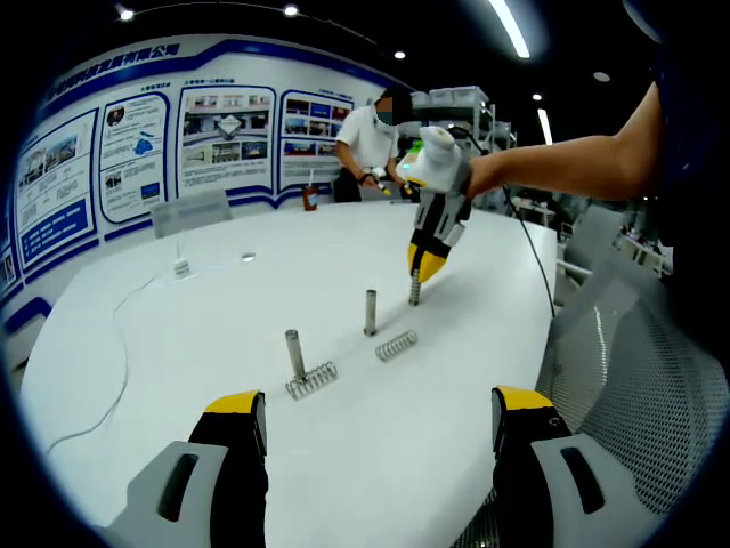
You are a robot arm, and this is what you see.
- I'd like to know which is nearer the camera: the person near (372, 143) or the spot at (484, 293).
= spot at (484, 293)
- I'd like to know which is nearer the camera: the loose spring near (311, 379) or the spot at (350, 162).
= loose spring near (311, 379)
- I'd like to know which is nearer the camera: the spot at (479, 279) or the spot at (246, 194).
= spot at (479, 279)
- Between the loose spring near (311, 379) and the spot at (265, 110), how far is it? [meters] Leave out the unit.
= 2.3
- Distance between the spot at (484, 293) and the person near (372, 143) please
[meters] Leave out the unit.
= 1.3
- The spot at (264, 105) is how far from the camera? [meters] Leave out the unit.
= 1.6
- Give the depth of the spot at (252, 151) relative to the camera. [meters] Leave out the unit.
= 1.7
